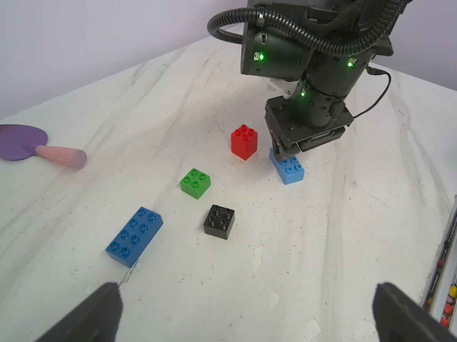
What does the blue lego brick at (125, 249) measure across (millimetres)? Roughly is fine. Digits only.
37
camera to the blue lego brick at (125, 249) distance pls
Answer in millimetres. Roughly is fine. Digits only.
308
